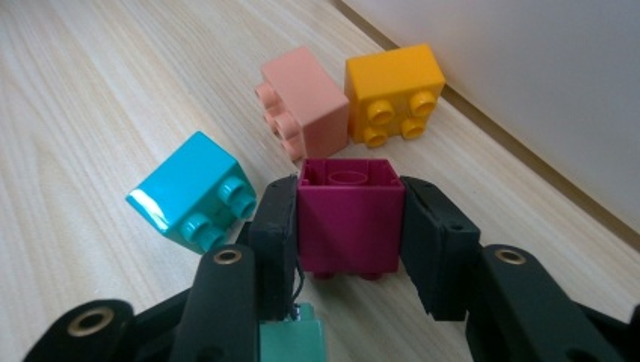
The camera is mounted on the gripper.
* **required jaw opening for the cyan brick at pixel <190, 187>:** 3.1 cm.
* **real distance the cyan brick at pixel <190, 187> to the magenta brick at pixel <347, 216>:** 5.0 cm.
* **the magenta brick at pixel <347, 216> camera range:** 9.1 cm.
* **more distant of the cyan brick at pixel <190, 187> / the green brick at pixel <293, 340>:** The cyan brick.
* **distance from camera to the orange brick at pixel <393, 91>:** 11.3 cm.
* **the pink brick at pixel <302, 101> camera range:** 11.2 cm.
